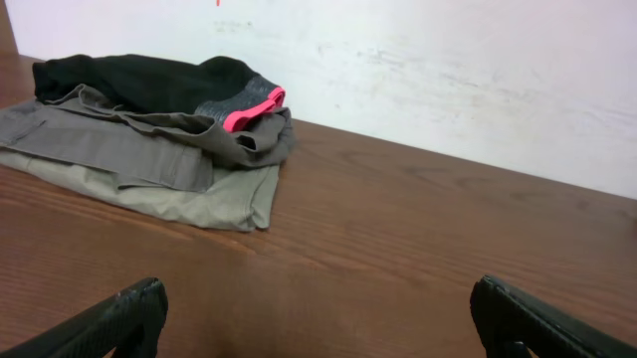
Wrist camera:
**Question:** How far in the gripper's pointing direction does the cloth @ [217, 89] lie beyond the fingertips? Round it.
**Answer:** For the fingertips to be even with the cloth @ [217, 89], the arm must advance 34 centimeters.

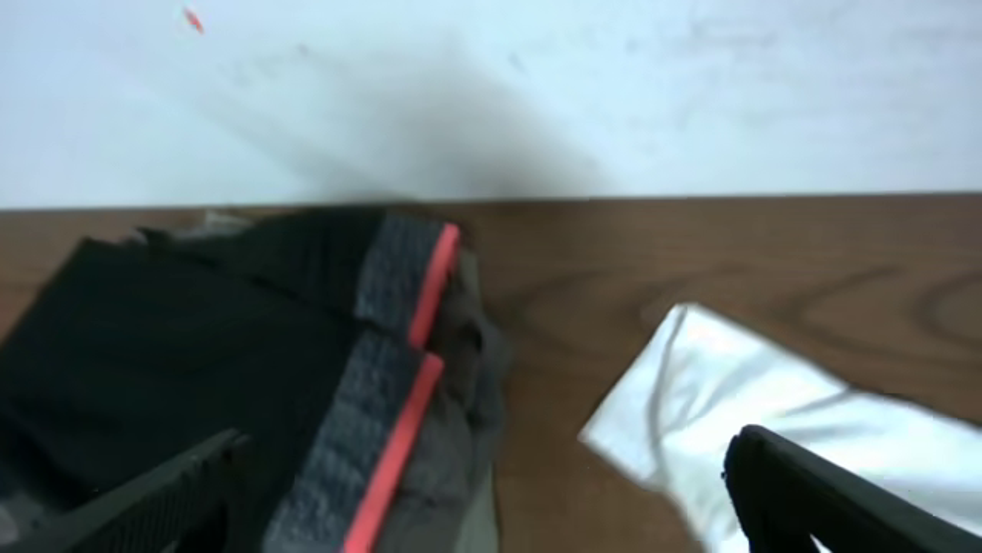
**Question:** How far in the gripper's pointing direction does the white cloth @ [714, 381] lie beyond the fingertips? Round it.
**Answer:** For the fingertips to be even with the white cloth @ [714, 381], the arm must advance 20 centimeters.

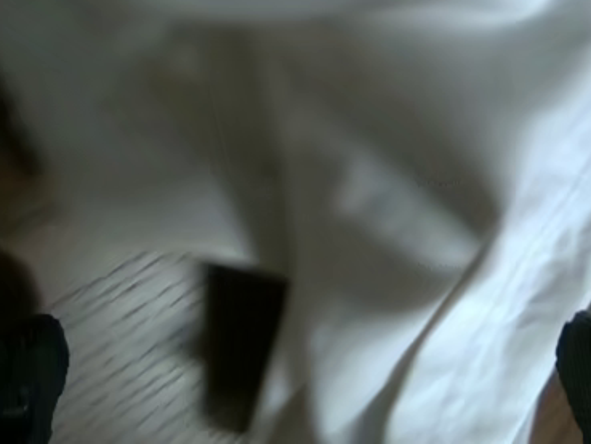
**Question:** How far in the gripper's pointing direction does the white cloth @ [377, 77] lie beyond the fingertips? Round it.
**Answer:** For the fingertips to be even with the white cloth @ [377, 77], the arm must advance 6 centimeters.

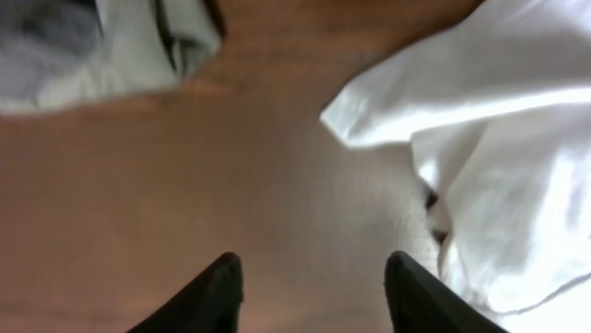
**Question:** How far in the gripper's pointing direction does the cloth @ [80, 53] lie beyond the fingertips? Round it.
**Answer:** For the fingertips to be even with the cloth @ [80, 53], the arm must advance 13 centimeters.

